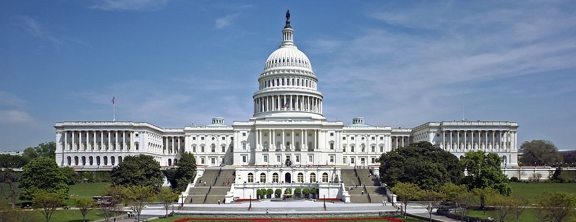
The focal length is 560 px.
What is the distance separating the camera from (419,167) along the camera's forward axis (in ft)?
258

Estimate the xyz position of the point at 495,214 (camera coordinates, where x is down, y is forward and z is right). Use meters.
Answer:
(10.18, 55.00, 20.50)

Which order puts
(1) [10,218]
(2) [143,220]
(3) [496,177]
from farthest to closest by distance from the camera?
(3) [496,177], (2) [143,220], (1) [10,218]

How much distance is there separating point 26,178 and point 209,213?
25.8m

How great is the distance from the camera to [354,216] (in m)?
61.9

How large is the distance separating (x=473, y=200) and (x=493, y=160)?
1161 cm

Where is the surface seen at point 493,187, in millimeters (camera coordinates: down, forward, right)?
(9157, 66500, 24453)

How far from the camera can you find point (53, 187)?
7025 cm

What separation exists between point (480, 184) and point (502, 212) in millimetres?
17569

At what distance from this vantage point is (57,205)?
5766 centimetres

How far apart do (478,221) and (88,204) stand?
37.9 metres

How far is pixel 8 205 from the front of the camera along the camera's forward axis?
52.5m

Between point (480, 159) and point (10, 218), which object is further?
point (480, 159)

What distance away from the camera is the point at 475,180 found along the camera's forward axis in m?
68.8

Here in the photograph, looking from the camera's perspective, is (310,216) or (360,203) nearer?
(310,216)

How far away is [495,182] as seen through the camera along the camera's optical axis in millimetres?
67375

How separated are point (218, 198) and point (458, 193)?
111ft

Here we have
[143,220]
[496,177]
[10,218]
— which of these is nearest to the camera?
[10,218]

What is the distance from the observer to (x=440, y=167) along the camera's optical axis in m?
79.8

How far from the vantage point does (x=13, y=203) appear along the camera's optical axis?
211 ft

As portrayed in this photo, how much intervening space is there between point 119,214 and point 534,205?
44.0 m

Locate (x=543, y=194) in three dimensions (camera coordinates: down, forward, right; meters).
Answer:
(7.65, 51.03, 23.40)

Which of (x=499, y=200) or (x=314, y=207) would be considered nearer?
(x=499, y=200)
